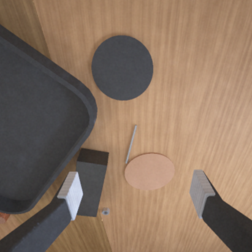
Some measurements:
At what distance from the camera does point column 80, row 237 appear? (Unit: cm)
44.3 centimetres
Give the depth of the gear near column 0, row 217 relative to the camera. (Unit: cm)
36.9 centimetres
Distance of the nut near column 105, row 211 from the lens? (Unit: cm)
37.5 centimetres
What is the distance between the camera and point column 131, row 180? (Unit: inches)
13.1 inches
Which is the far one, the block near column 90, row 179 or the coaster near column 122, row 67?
the block
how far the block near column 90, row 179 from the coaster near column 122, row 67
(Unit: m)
0.189 metres
